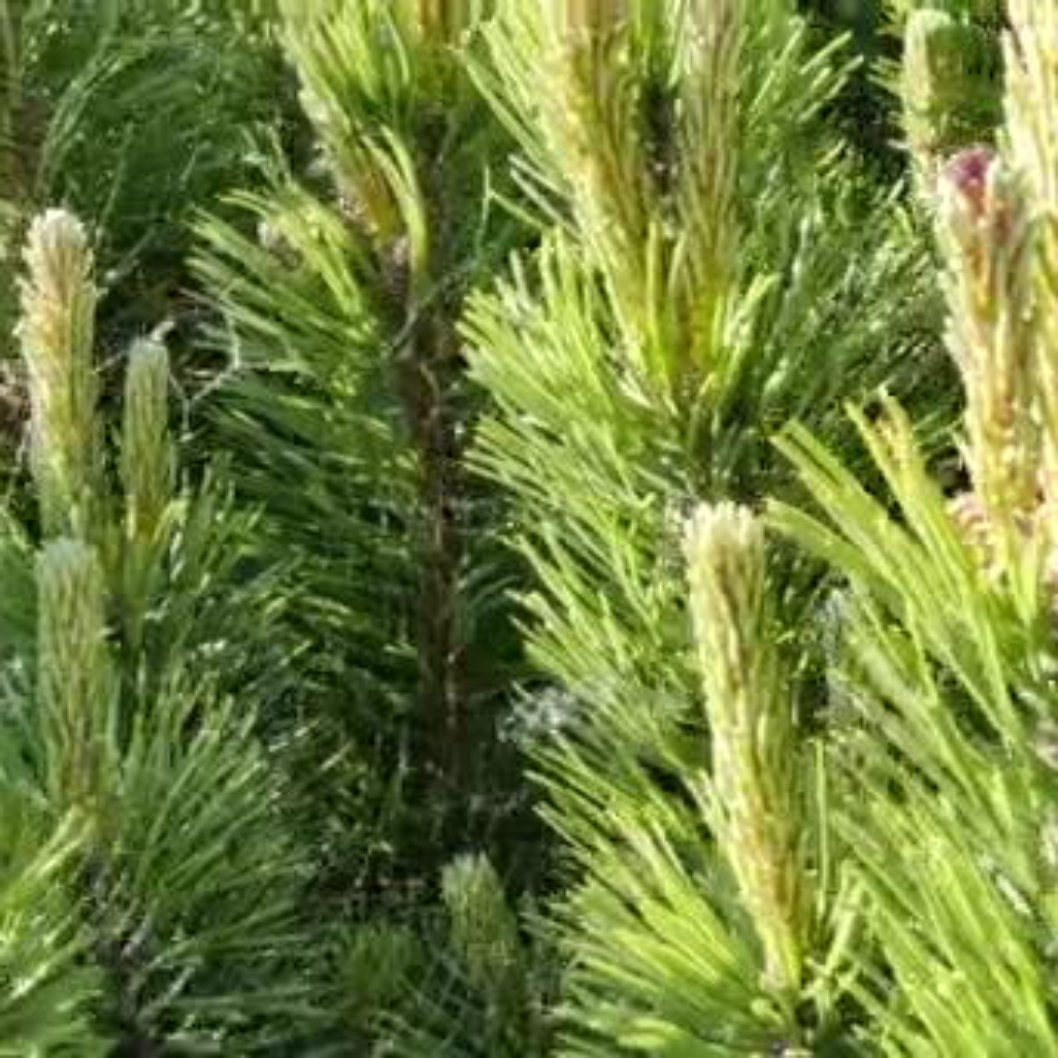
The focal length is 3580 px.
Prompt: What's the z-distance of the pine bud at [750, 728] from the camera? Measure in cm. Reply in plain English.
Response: From the lens, the pine bud at [750, 728] is about 68.0 centimetres away.

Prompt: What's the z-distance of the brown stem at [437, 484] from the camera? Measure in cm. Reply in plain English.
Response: From the lens, the brown stem at [437, 484] is about 91.3 centimetres away.

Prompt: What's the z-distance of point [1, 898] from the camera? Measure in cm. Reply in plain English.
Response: From the lens, point [1, 898] is about 72.6 centimetres away.

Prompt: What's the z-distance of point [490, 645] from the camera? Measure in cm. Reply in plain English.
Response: From the lens, point [490, 645] is about 92.0 centimetres away.

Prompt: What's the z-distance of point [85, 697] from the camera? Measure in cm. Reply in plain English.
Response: From the lens, point [85, 697] is about 77.4 centimetres away.

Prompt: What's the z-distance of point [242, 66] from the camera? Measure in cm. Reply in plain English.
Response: From the lens, point [242, 66] is about 102.3 centimetres away.

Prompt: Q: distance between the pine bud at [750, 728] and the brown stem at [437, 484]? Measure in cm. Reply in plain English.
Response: The pine bud at [750, 728] and the brown stem at [437, 484] sit about 25.4 centimetres from each other.

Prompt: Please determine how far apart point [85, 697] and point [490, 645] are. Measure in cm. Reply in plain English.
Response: The real-world distance between point [85, 697] and point [490, 645] is approximately 16.3 centimetres.

